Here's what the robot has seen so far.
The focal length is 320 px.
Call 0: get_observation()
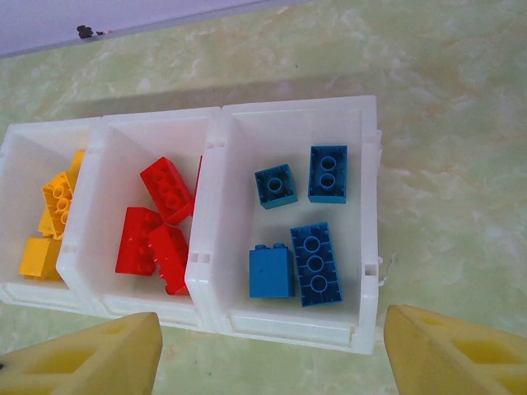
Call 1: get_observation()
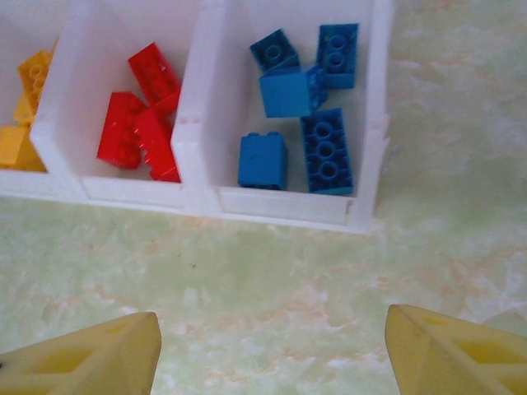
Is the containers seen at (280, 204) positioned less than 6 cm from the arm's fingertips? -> no
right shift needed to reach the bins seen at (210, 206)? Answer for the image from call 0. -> no
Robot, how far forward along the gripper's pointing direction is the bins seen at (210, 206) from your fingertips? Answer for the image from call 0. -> about 14.6 cm
